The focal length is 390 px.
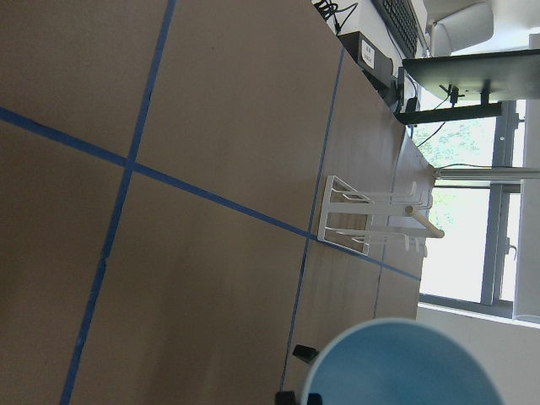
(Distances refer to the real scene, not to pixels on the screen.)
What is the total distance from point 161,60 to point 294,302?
0.456 m

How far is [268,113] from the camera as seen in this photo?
61.3 centimetres

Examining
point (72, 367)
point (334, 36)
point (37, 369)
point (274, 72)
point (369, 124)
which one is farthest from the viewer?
point (369, 124)

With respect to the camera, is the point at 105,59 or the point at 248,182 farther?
the point at 248,182

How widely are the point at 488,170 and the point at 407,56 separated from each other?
495 mm

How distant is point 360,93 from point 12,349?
2.591 ft

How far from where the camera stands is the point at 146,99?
432 mm

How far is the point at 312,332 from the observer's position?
76.2cm

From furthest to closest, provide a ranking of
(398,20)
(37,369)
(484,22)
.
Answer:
(484,22), (398,20), (37,369)

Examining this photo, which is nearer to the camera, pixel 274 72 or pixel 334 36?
pixel 274 72

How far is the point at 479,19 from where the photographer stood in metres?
2.216

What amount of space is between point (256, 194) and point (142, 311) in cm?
24.1

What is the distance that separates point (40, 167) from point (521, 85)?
116.8 centimetres

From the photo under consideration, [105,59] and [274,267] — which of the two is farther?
[274,267]

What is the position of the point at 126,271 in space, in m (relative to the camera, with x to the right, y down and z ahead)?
(-0.155, 0.072, 0.423)

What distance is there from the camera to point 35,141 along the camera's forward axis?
1.126ft

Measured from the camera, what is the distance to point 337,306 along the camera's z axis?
0.842m

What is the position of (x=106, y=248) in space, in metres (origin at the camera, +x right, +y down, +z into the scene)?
(-0.168, 0.045, 0.403)

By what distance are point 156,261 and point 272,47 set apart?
371 mm

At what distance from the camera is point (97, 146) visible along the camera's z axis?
1.280 feet

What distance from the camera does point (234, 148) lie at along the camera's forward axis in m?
0.552

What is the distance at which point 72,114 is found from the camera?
0.368 metres

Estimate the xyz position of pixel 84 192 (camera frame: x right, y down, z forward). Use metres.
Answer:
(-0.181, -0.012, 0.382)
